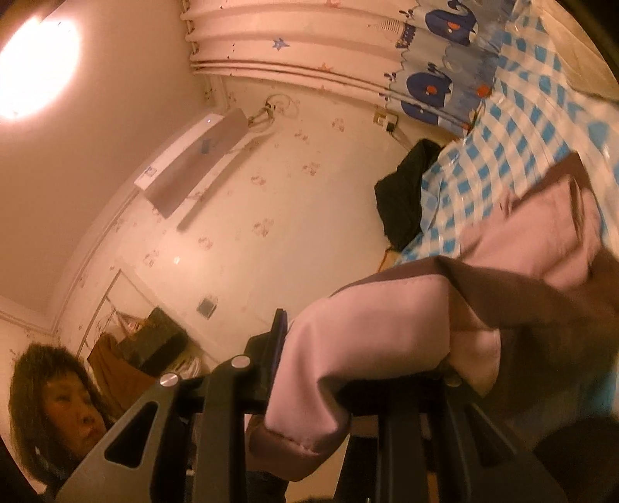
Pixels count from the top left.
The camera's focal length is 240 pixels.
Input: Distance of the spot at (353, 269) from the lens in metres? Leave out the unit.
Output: 1.23
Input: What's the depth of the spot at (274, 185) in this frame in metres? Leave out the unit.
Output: 1.47
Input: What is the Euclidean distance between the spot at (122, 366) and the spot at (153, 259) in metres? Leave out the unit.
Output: 0.73
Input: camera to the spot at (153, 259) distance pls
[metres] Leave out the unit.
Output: 1.27
